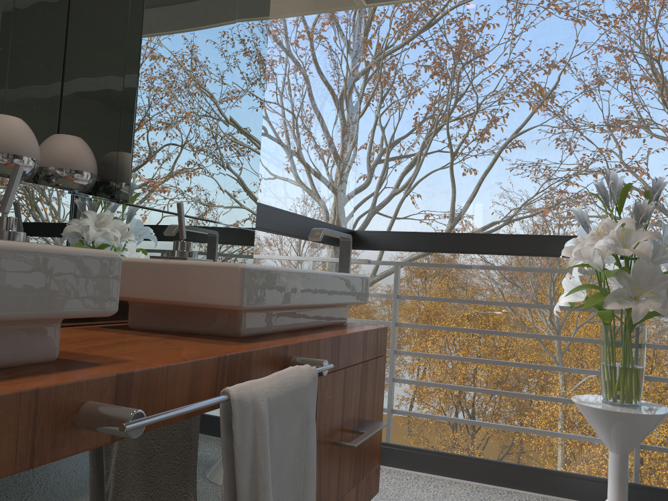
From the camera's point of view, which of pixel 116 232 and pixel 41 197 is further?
pixel 116 232

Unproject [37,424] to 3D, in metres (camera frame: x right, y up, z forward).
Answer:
(-0.30, -0.18, 0.61)

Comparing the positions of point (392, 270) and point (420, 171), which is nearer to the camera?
point (420, 171)

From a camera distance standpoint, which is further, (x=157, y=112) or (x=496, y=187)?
(x=496, y=187)

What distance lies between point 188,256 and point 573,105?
163 inches

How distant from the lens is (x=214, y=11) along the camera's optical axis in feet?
5.41

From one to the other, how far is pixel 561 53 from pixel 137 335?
438 centimetres

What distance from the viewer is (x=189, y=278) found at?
1.14m

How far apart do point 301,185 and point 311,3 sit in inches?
347

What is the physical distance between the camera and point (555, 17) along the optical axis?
477 centimetres

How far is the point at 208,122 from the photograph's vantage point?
5.40 ft

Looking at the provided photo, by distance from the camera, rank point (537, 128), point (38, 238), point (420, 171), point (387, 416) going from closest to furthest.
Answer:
point (38, 238) → point (537, 128) → point (420, 171) → point (387, 416)

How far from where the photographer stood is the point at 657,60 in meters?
13.7

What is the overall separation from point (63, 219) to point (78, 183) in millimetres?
112

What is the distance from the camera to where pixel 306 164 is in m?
12.8

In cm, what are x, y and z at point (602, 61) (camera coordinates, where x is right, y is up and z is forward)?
(201, 141, 445)

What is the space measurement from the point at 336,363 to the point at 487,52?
1599cm

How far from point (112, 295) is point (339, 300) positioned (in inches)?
32.7

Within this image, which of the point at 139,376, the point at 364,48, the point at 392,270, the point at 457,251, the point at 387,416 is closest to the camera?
the point at 139,376

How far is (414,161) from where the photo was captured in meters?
16.7

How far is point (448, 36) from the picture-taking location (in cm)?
519

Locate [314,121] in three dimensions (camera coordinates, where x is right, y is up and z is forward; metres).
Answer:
(-0.15, 1.00, 4.60)

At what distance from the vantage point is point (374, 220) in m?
5.29
